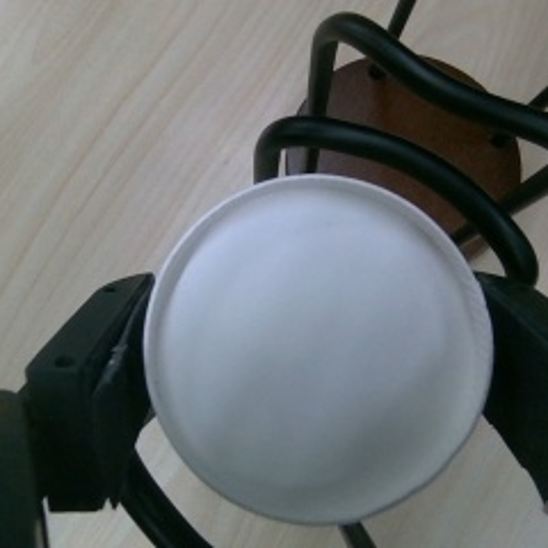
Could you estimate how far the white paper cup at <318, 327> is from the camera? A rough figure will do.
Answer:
7 centimetres
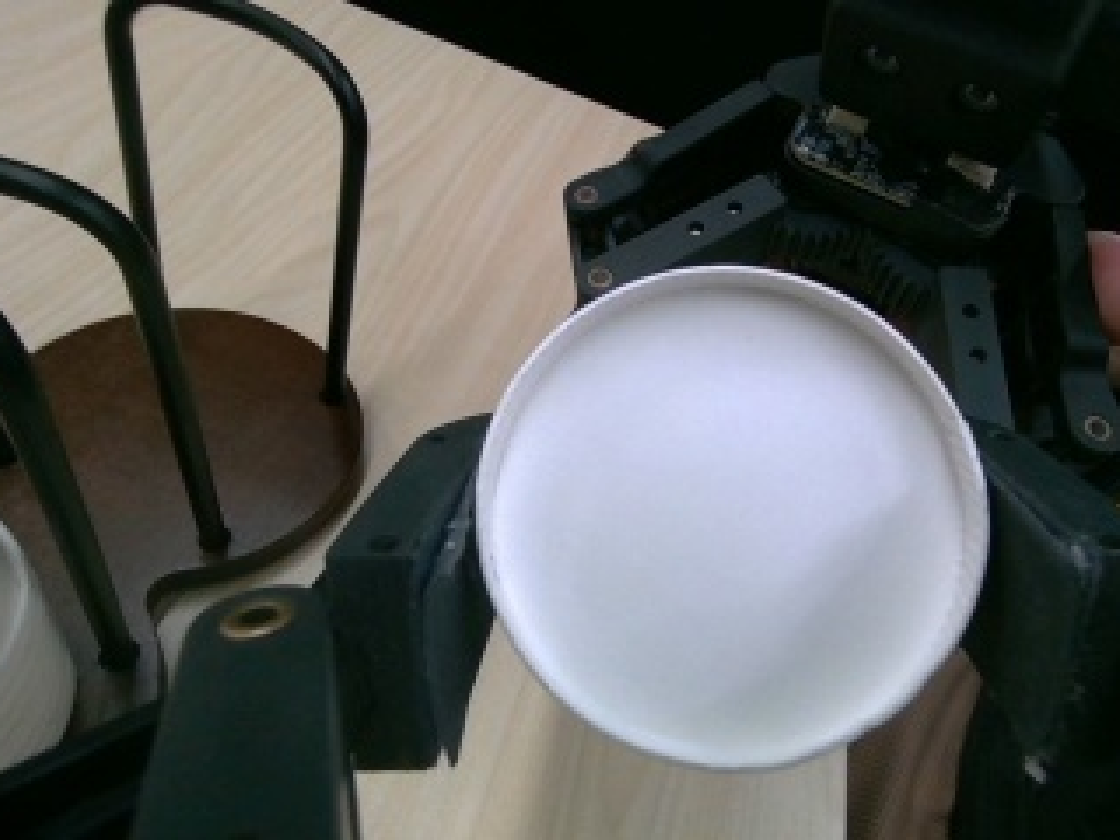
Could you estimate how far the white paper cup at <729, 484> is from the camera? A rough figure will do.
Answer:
8 centimetres
